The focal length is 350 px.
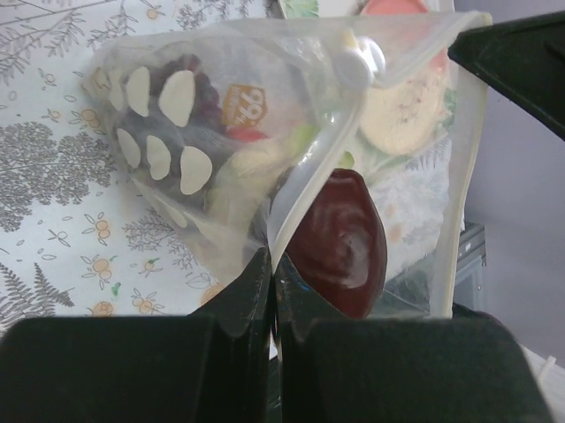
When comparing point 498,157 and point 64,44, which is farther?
point 498,157

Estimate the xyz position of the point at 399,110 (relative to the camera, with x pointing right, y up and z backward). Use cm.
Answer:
(16.3, 14.1, -48.7)

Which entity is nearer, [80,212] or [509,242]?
[80,212]

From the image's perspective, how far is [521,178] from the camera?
58.6 cm

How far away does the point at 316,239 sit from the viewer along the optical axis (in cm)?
15.5

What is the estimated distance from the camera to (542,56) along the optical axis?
0.150 m

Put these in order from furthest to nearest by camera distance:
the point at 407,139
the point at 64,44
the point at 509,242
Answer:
the point at 509,242, the point at 407,139, the point at 64,44

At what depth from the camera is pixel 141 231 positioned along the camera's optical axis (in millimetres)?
327

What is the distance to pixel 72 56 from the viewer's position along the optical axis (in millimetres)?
279

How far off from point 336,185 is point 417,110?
414 millimetres

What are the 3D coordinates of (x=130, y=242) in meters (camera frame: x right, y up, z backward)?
(-0.143, -0.029, -0.322)

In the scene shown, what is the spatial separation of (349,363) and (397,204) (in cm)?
53.2

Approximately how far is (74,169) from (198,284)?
0.162 metres

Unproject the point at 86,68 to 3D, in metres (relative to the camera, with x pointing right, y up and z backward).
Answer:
(-0.164, 0.120, -0.285)

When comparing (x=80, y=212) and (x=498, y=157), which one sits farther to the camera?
(x=498, y=157)

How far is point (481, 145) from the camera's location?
23.99 inches

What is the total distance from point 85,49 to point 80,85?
0.099 feet

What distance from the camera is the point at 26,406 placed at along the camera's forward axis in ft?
0.092

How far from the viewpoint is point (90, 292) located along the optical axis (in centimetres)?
30.8

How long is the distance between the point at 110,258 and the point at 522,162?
625 mm

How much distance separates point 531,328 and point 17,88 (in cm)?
85.7

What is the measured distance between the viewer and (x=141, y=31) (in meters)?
0.305

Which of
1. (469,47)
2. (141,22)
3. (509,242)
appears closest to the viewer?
(469,47)
